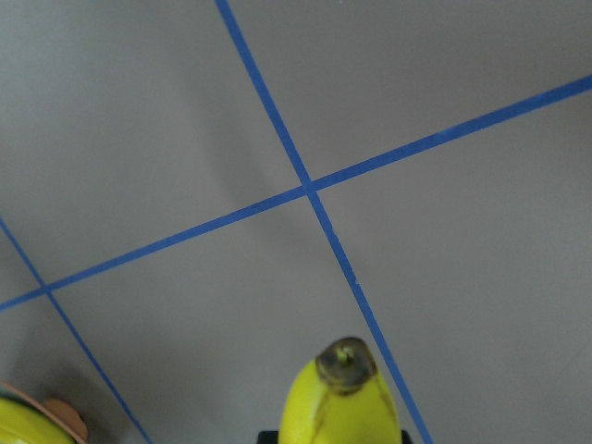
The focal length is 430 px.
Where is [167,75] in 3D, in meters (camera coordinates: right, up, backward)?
(-0.117, 0.133, -0.390)

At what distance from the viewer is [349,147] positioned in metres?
0.365

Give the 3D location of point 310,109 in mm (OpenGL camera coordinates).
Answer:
(12, 94, -362)

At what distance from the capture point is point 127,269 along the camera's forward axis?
504mm

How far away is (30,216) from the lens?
0.518 meters

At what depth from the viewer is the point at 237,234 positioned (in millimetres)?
436

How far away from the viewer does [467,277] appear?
0.379 m

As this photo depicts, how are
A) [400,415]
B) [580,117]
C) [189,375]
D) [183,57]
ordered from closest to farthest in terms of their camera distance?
[580,117], [183,57], [400,415], [189,375]

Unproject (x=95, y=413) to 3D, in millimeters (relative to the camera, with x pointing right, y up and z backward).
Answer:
(-303, -292, -643)

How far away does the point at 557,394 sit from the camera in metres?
0.396

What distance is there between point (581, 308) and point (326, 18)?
31.8 cm

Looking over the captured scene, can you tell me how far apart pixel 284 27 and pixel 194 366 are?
16.00 inches

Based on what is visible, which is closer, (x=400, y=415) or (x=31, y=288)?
(x=400, y=415)

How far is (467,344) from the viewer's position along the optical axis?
1.328 ft

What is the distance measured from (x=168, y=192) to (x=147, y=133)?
2.46 inches

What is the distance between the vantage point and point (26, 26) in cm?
41.5

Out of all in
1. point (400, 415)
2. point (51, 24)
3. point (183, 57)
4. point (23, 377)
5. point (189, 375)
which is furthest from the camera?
point (23, 377)

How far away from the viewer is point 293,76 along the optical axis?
1.167 feet

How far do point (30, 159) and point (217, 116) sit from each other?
0.249 metres

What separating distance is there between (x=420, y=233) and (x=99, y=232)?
0.357 metres

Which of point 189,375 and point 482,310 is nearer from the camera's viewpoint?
point 482,310

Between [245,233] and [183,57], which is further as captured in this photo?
[245,233]

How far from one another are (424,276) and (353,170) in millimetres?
117
